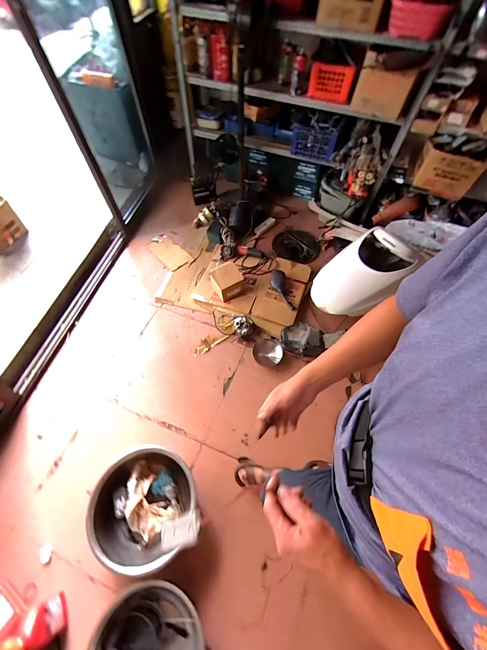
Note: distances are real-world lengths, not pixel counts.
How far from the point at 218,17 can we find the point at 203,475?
2221mm

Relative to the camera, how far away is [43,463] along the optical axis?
3.963ft

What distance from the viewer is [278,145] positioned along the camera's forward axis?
174.6cm

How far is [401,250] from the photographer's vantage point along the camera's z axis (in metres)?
1.401

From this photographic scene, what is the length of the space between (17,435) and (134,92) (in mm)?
1890

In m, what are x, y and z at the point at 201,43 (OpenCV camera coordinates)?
(-0.225, -1.520, 1.470)

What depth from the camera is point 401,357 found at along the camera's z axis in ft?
0.991

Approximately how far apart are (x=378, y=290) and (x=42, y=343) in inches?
73.61

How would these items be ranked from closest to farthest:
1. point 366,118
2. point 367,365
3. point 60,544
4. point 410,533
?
1. point 410,533
2. point 367,365
3. point 60,544
4. point 366,118

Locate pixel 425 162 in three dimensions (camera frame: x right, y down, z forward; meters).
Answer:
(0.953, -0.853, 1.425)

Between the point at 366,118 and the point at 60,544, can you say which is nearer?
the point at 60,544

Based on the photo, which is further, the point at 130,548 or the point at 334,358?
the point at 130,548

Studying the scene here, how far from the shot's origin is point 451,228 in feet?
5.247

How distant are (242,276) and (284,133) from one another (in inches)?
38.61

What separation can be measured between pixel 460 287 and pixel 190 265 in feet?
5.357

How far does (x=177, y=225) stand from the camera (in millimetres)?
2068

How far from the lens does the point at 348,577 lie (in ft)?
1.041

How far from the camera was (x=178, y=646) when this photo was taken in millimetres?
946

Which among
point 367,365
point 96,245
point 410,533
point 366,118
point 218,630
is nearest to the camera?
point 410,533

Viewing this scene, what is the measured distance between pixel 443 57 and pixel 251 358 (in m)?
1.567

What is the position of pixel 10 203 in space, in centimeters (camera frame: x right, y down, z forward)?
(-128.3, -67.1, 150.0)

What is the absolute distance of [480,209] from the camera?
1.664 metres

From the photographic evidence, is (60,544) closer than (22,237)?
Yes
